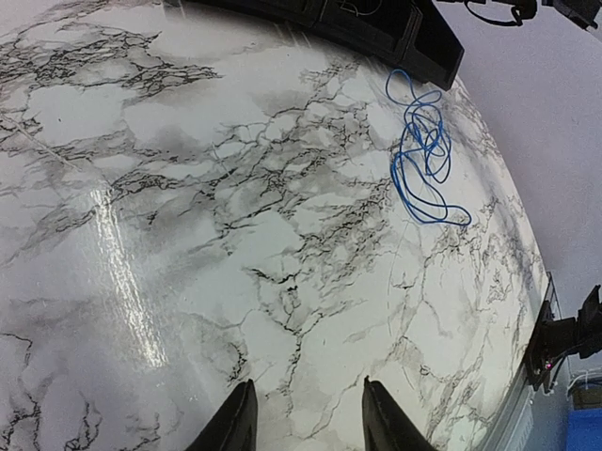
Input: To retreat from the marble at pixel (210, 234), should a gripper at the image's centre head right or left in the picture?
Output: right
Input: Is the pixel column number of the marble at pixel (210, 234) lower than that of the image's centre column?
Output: yes
